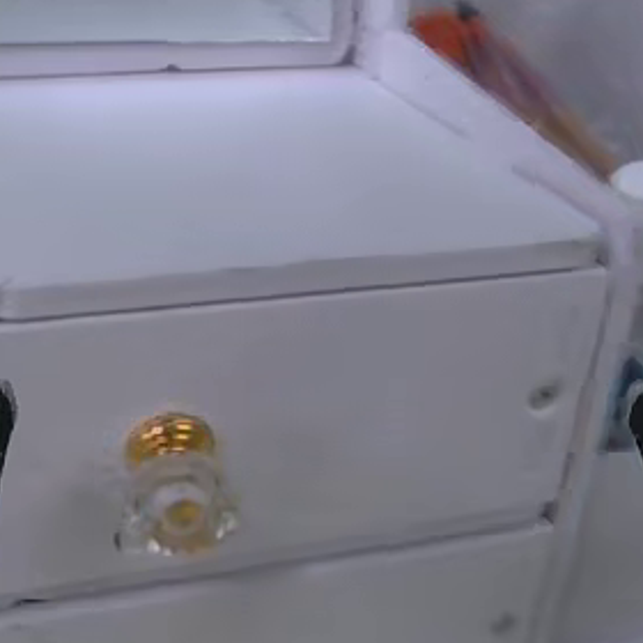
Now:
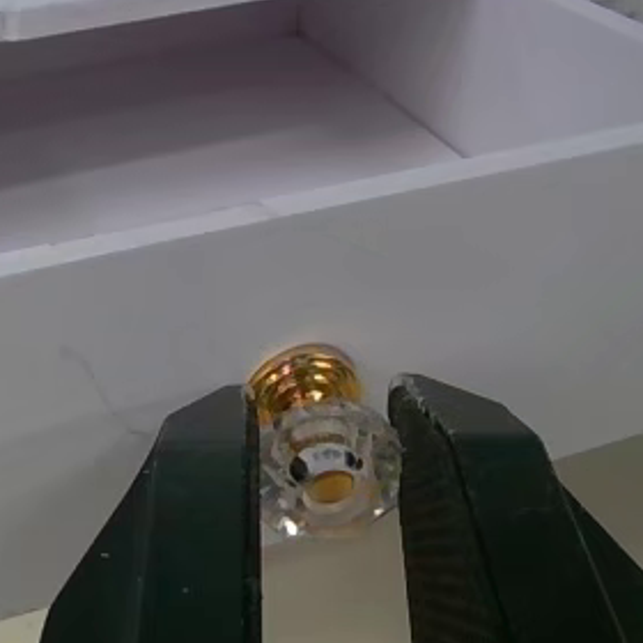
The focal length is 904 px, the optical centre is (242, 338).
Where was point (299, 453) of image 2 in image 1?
moved
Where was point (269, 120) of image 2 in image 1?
hidden
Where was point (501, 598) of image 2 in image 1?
on the gripper
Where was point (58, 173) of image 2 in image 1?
hidden
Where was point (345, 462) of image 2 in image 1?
moved
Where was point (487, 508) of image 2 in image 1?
on the gripper
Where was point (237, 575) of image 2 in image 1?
on the gripper
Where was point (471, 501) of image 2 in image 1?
on the gripper
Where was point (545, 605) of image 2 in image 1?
on the gripper
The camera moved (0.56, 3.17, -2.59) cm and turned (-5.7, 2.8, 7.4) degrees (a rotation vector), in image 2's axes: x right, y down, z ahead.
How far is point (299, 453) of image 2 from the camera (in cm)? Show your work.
Same point in image 1: it moved, so can't triangulate
Estimated depth ~ 9.2 cm
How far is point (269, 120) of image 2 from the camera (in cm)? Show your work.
Same point in image 1: hidden, so can't triangulate
Estimated depth ~ 21.0 cm
